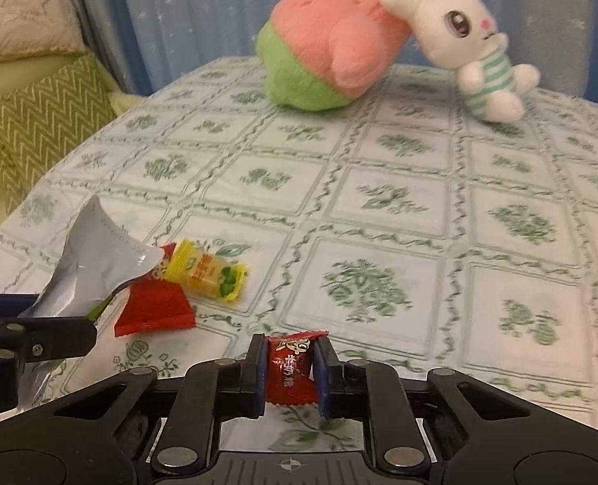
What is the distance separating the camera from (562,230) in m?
0.236

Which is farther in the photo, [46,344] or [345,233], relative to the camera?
[345,233]

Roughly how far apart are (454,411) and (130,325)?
177 mm

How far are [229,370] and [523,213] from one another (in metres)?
0.249

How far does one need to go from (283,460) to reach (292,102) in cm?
36.4

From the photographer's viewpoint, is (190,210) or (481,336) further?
(190,210)

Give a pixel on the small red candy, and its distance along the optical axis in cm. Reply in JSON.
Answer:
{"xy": [290, 368], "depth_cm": 12.4}

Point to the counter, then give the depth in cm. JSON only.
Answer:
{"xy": [395, 216], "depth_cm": 25.9}

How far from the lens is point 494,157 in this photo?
31.1 cm

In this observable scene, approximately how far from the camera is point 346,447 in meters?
0.152

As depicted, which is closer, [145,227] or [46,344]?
[46,344]

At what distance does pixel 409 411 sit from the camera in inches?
2.78

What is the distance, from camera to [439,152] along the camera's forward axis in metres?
0.317

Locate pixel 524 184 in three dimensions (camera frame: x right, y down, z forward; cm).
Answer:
(18.5, -4.8, 27.9)

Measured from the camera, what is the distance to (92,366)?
0.613ft

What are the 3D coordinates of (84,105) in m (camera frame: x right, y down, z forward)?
(-0.606, -0.394, 0.933)

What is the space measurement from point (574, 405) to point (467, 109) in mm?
342

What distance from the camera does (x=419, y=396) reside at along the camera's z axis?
8.3 cm

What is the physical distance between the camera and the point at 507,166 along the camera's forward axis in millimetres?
300
